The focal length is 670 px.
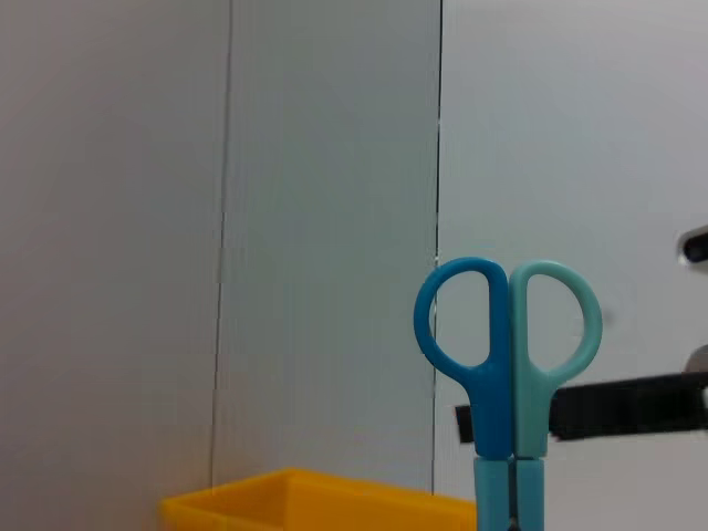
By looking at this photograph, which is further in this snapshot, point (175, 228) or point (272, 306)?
point (272, 306)

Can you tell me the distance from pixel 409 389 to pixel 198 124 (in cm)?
42.6

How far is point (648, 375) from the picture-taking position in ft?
2.427

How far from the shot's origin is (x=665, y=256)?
0.744 meters

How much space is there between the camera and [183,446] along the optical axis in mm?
485

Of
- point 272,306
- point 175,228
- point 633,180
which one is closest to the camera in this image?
point 175,228

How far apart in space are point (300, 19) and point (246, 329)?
0.962 feet

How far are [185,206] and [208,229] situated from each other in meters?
0.028

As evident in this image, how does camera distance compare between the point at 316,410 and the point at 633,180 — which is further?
the point at 633,180

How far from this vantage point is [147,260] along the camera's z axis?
46.2 cm

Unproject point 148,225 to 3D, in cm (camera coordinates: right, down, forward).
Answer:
(-13.6, -3.0, 46.4)

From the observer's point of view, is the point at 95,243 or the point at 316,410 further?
the point at 316,410

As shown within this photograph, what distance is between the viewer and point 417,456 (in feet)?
2.669

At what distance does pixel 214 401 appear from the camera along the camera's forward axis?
51.4cm

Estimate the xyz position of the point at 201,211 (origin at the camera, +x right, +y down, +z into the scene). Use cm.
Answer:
(-10.9, -4.2, 50.8)

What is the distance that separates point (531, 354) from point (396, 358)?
0.541 ft

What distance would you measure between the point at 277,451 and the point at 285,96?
312mm

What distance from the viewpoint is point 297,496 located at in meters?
0.549

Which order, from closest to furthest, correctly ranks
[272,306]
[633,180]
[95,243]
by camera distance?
[95,243], [272,306], [633,180]

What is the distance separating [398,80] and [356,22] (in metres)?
0.102

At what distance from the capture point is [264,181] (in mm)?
574

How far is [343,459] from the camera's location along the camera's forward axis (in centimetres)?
66.9

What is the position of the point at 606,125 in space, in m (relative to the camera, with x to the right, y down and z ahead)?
(0.300, -0.164, 0.783)
